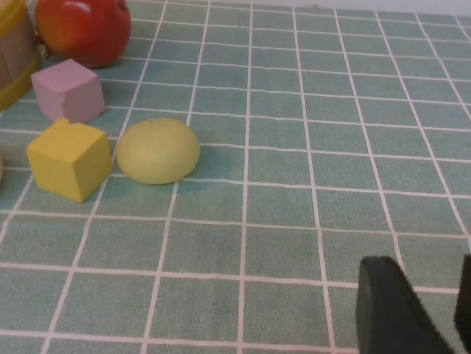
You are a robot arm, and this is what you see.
Question: Does the yellow cube at column 67, row 152 surpass 0.1 meters in width? Return JSON.
Answer: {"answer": false}

